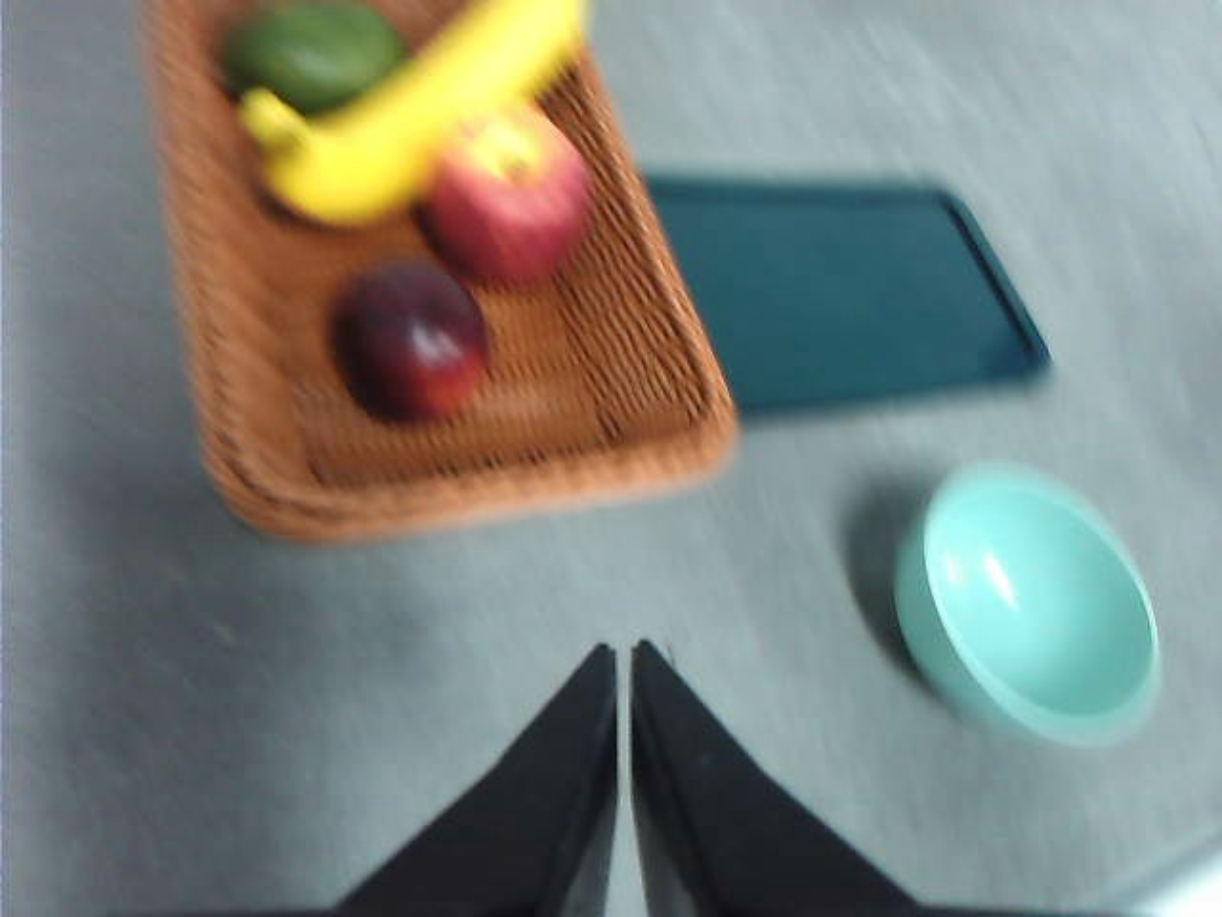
breadth of the plum = 0.056 metres.
straight-line distance the wicker basket located at [631, 409] to the apple located at [506, 191] = 0.105 metres.
viewer distance to the wicker basket = 0.384 metres.
estimated depth of the plum = 0.316 metres.
